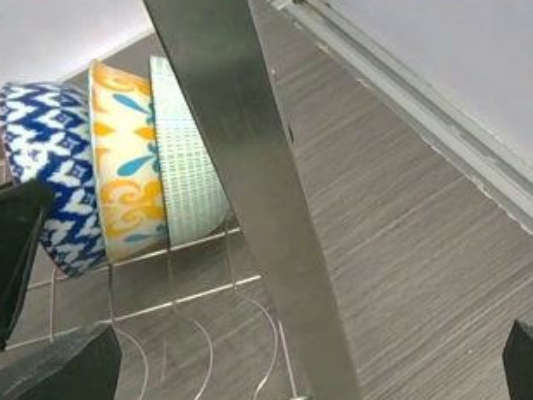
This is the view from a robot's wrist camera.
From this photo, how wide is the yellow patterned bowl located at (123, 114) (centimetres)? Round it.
Approx. 3 centimetres.
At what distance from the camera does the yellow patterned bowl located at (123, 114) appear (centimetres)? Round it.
Approx. 36 centimetres.
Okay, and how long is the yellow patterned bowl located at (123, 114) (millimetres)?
Approx. 104 millimetres.
